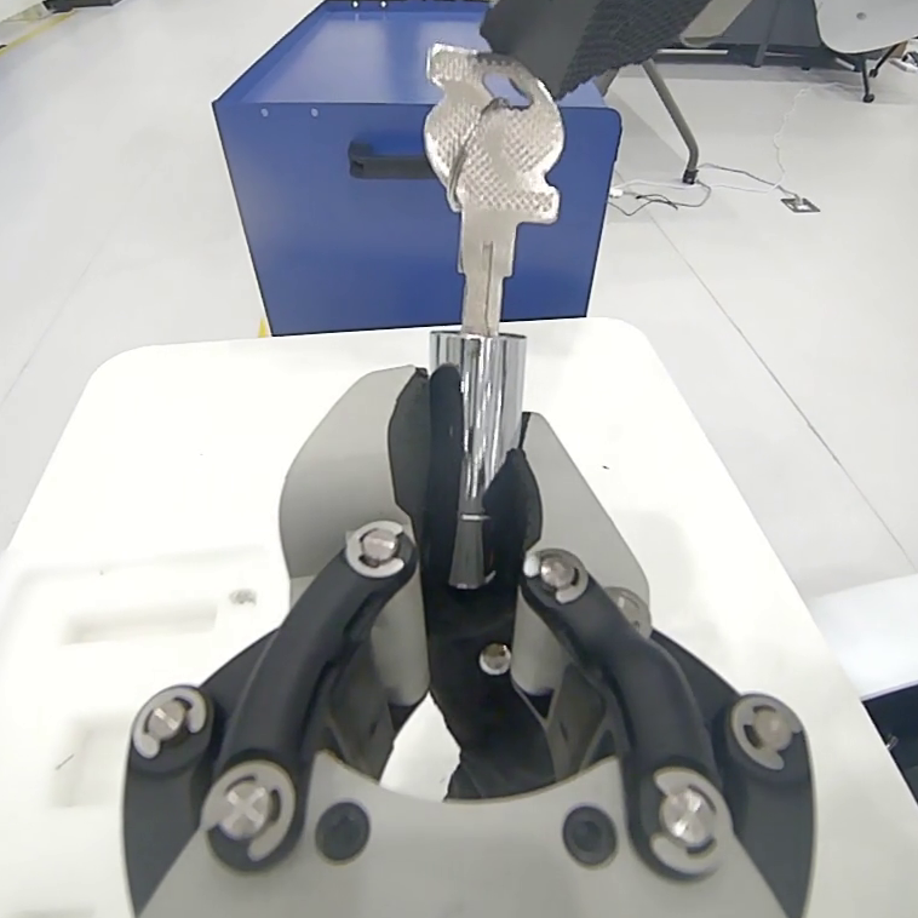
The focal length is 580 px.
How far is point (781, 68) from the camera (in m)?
3.935
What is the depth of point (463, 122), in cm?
10.5
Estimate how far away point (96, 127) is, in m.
2.813
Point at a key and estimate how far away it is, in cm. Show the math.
Position in the image: (494, 150)
Edge pixels: (482, 334), (498, 55)
Size in pixels = √((498 - 482)² + (334 - 55)²) = 279 px
Actual size ≈ 5.1 cm
Distance from the camera = focal length · actual size / size in pixels = 580 · 5.1 / 279 = 10.6 cm
